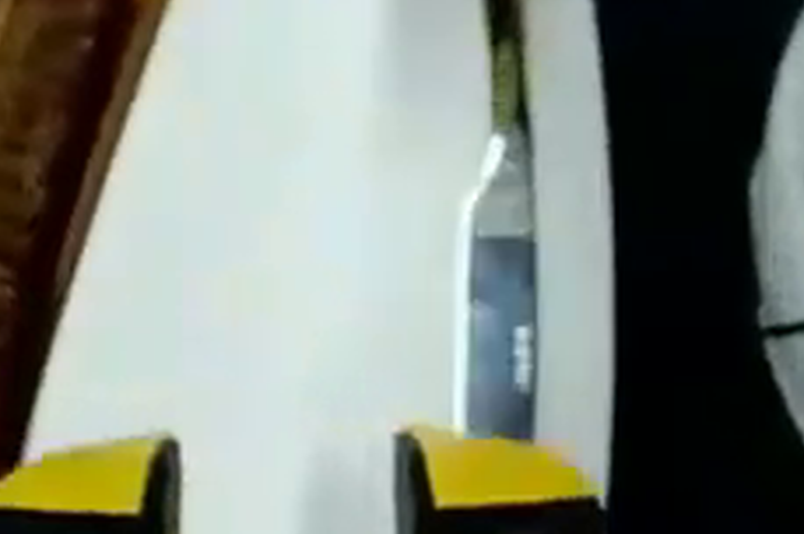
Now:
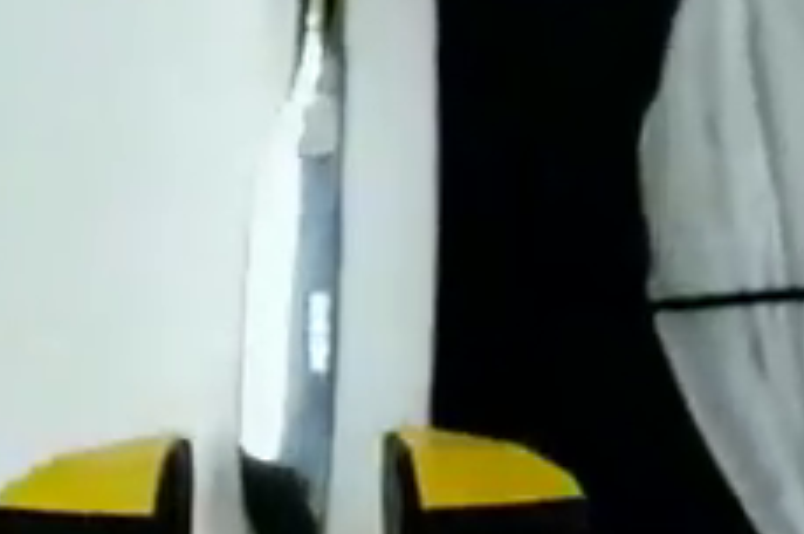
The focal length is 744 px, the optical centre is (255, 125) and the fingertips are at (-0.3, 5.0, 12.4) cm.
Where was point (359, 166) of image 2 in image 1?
[545, 228]
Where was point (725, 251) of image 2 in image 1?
out of view
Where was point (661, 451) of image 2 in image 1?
[772, 467]
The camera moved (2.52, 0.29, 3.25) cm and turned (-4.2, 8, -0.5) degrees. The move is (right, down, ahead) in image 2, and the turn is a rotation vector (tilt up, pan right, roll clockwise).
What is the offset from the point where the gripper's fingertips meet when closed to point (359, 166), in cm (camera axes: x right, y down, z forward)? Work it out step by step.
Same point in image 1: (545, 228)
Lens distortion: too large to triangulate
Depth ≈ 15.6 cm
Right of the camera = (x − centre x) × depth / focal length = (359 − 255) × 15.6 / 744 = 2.2 cm
Down from the camera = (y − centre y) × depth / focal length = (166 − 125) × 15.6 / 744 = 0.9 cm
From the fingertips = (right, down, depth) − fingertips = (2.2, 0.9, 15.6) − (-0.3, 5.0, 12.4) = (2.5, -4.1, 3.2) cm
Is that point where the fingertips would close? no
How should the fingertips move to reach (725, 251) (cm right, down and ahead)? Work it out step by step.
Same point in image 1: out of view, so can't triangulate
Depth ≈ 19.8 cm
Right of the camera ≈ 14.7 cm
Down from the camera ≈ 4.0 cm
From the fingertips = (right, down, depth) − fingertips = (14.7, 4.0, 19.8) − (-0.3, 5.0, 12.4) = (15.0, -1.0, 7.4) cm
Is that point where the fingertips would close? no
